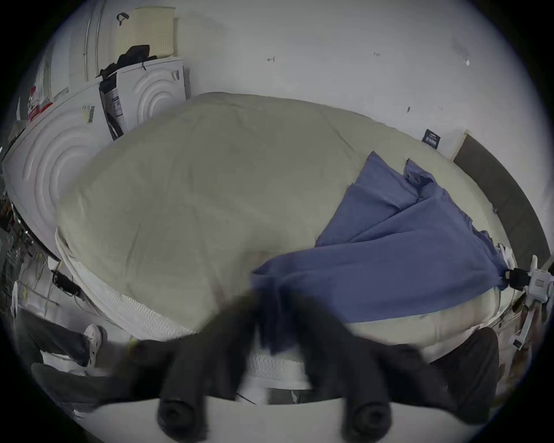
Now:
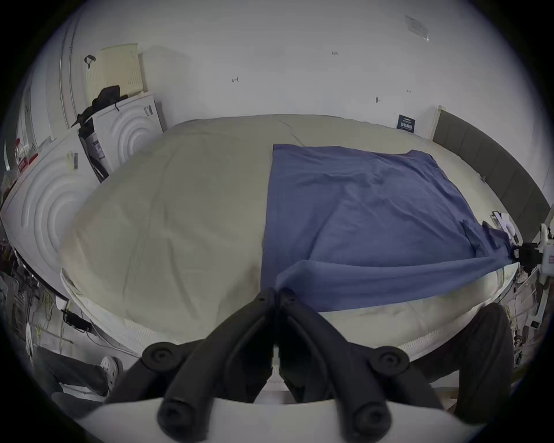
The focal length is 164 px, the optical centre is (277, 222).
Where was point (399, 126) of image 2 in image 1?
[424, 139]
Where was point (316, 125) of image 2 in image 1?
[349, 120]
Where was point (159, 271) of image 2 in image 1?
[177, 242]
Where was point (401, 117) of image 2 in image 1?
[428, 131]
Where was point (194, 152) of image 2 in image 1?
[224, 121]
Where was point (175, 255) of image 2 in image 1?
[200, 226]
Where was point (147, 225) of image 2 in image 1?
[165, 188]
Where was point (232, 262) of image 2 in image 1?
[270, 243]
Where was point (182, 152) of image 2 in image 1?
[210, 119]
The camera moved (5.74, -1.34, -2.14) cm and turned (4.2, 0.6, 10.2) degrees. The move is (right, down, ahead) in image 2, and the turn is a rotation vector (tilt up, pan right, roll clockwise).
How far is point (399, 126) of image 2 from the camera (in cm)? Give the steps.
Match in image 1: (424, 139)
Lens distortion: too large to triangulate
Depth ≈ 90.6 cm
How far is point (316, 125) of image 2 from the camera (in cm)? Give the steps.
Match in image 1: (349, 120)
Lens distortion: too large to triangulate
Depth ≈ 67.6 cm
